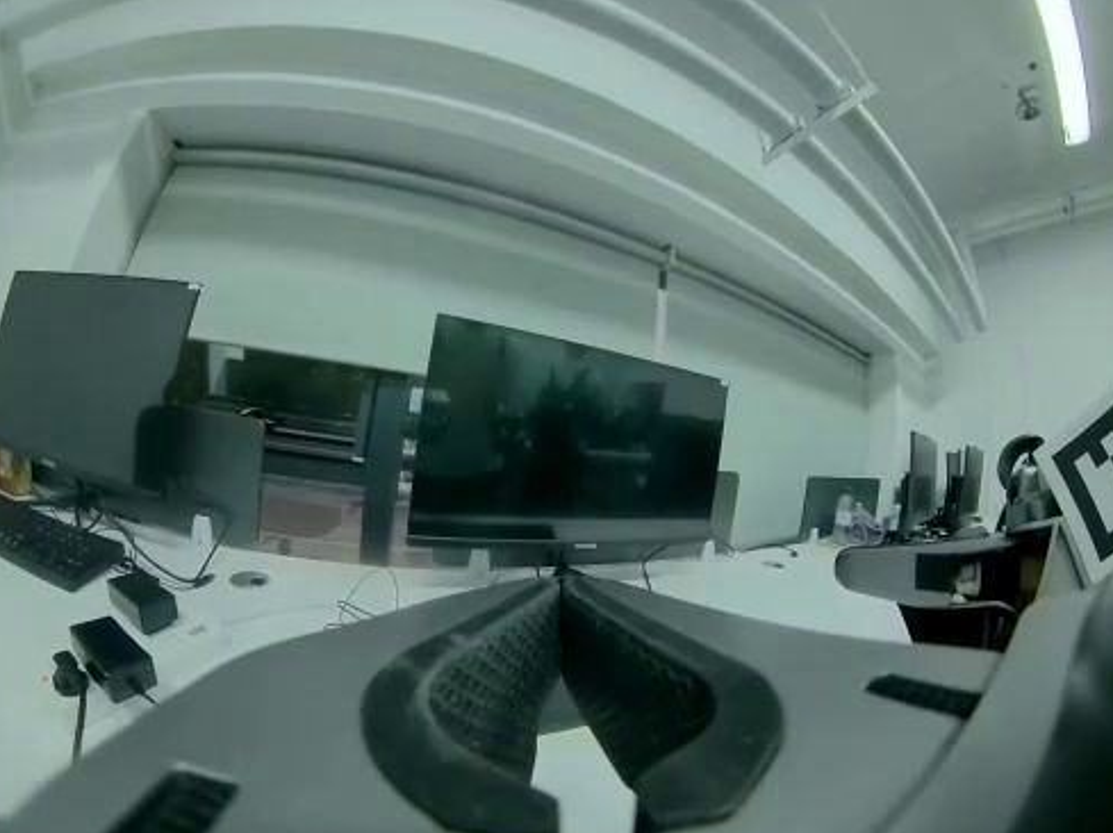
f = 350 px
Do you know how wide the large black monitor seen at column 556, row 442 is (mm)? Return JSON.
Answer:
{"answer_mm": 356}
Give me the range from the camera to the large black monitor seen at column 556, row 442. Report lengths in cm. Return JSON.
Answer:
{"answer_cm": 58.3}
